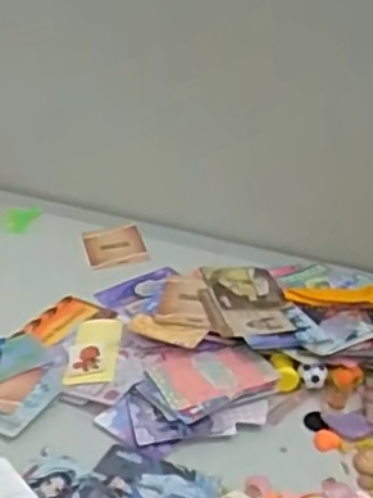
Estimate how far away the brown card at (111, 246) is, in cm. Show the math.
Endpoints: (85, 252), (144, 242)
Actual size ≈ 6.5 cm
Size in pixels = √((144 − 85)² + (252 − 242)²) = 60 px
Focal length ≈ 720 px
Depth = focal length × actual size / size in pixels = 720 × 6.5 / 60 = 78.0 cm
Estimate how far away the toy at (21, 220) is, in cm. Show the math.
Endpoints: (2, 216), (40, 214)
Actual size ≈ 4.4 cm
Size in pixels = √((40 − 2)² + (216 − 214)²) = 38 px
Depth = focal length × actual size / size in pixels = 720 × 4.4 / 38 = 83.4 cm
